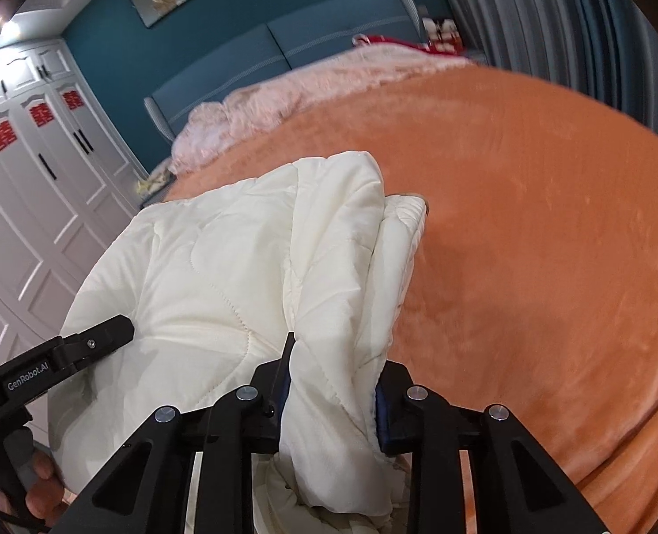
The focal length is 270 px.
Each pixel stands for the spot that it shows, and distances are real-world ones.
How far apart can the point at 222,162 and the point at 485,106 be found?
1.04 m

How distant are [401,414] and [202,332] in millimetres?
113

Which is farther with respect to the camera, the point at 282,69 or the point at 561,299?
the point at 282,69

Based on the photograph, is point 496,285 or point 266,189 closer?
point 266,189

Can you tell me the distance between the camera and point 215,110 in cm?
122.6

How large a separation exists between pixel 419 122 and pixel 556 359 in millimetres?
617

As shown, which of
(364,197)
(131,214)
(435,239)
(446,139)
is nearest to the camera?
(364,197)

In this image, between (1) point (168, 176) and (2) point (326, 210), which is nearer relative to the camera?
(2) point (326, 210)

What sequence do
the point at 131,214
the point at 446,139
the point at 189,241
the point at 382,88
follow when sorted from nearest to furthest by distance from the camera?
the point at 189,241, the point at 446,139, the point at 382,88, the point at 131,214

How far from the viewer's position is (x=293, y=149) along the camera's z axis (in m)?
0.78

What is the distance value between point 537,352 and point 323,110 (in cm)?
111.5

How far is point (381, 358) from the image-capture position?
90 mm

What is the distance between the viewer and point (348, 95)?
107.8cm

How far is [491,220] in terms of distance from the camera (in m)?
0.31

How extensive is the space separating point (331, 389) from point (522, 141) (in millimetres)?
582

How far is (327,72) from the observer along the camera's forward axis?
43.93 inches

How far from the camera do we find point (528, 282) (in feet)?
0.79

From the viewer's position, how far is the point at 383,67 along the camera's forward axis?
1.06 m

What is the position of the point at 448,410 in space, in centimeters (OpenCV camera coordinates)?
(3.5, 4.1, 6.6)

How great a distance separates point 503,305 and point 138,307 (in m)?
0.33

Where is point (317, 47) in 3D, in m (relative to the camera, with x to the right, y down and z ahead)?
(-0.071, -1.337, 1.264)

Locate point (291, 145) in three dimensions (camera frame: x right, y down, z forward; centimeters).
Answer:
(-12.2, -39.0, 81.2)

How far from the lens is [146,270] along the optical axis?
0.17m
